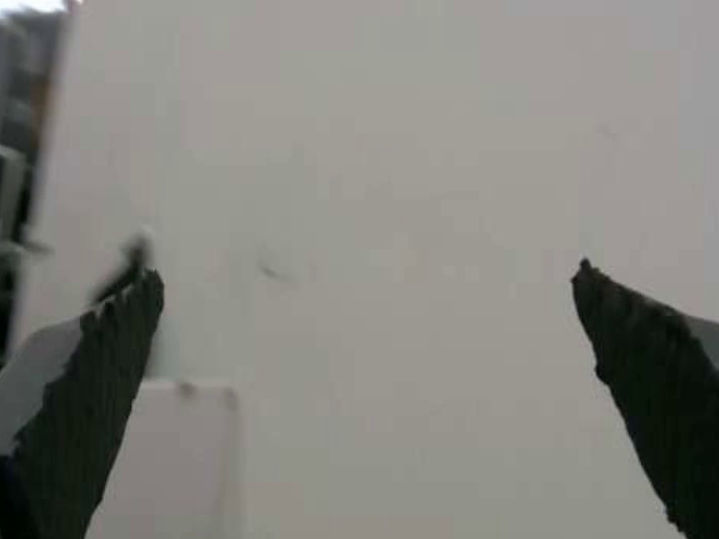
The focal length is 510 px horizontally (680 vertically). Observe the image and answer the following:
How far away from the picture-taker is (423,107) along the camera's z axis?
1128 millimetres

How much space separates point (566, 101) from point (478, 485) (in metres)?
0.572

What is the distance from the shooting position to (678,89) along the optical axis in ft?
2.909

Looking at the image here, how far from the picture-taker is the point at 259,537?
1.224 m

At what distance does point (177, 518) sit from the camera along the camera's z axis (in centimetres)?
119.3

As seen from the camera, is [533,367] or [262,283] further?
[262,283]

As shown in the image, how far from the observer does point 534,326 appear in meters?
0.956

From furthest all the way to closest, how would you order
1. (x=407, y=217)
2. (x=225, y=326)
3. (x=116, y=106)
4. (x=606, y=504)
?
1. (x=116, y=106)
2. (x=225, y=326)
3. (x=407, y=217)
4. (x=606, y=504)

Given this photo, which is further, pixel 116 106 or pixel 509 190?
pixel 116 106

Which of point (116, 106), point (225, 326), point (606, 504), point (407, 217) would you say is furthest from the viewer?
point (116, 106)

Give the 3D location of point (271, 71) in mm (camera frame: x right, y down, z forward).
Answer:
(-238, -402, 1371)

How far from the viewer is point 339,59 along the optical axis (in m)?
1.260

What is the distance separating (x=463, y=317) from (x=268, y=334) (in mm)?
511

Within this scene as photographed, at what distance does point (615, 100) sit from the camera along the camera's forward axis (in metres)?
0.934

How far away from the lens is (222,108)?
145.3 cm

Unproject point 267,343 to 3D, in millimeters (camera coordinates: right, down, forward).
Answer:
(-234, 143, 1274)

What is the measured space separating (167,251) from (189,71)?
1.396ft

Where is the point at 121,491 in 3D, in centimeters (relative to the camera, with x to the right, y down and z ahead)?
(-51.3, 36.0, 104.4)

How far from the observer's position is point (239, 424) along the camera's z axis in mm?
1293

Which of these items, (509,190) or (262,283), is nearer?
(509,190)

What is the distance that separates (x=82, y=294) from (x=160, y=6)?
77.9cm

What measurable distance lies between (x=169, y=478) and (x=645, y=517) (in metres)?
0.973

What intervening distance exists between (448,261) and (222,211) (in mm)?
677
